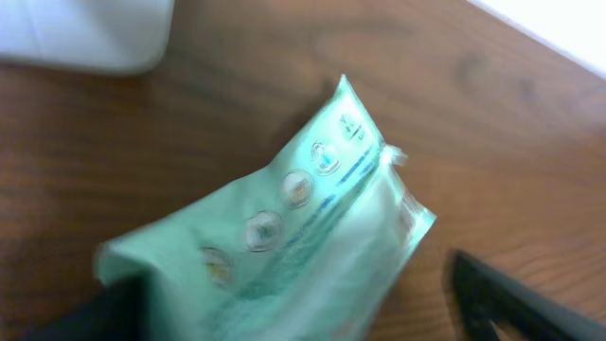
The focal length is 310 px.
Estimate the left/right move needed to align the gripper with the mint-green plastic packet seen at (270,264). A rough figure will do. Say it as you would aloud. left by one centimetre
